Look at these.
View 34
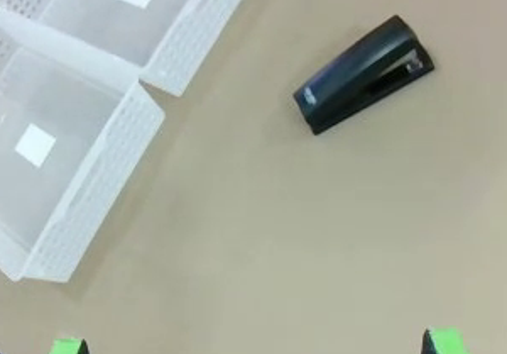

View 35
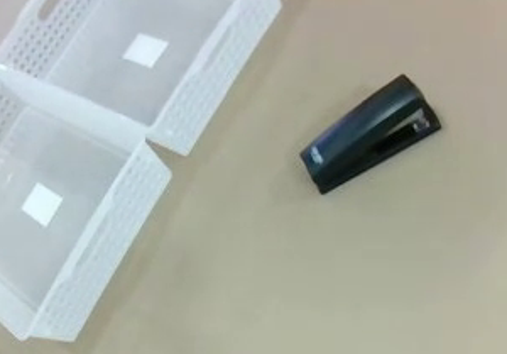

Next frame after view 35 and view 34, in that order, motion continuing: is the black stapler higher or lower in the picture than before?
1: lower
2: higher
2
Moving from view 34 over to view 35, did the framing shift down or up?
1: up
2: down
1
